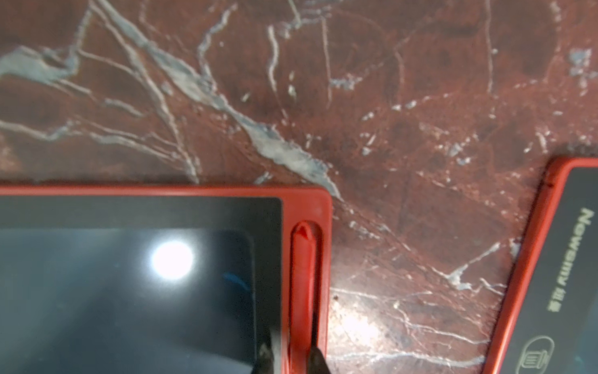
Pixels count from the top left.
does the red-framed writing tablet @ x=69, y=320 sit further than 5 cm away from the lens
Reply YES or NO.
YES
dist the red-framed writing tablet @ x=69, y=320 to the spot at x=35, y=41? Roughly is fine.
8 cm
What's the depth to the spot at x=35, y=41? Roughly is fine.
7 cm
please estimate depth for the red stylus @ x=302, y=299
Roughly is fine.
9 cm
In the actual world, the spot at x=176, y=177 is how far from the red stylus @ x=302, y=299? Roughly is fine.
5 cm
